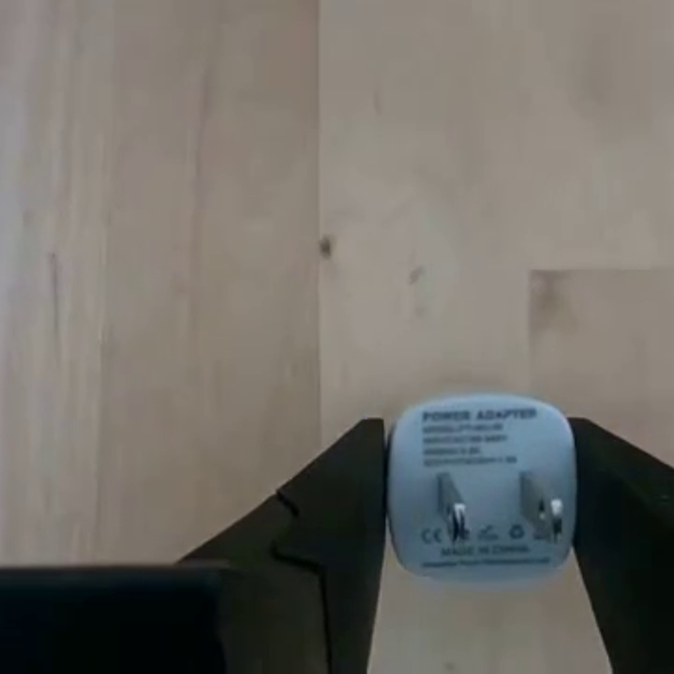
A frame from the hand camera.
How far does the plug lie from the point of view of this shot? 0.087 m
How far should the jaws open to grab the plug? 0.027 m
